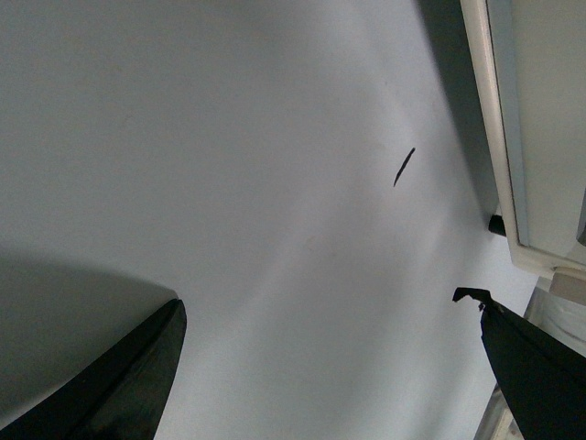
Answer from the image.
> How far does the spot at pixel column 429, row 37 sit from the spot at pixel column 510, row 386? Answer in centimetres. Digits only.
14.2
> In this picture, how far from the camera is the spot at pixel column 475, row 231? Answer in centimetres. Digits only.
30.4
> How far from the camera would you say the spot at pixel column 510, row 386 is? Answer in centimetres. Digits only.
8.6
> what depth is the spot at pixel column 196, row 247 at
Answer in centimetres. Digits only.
9.9
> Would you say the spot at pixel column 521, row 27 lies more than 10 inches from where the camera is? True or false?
false
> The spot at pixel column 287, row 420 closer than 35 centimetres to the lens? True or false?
true
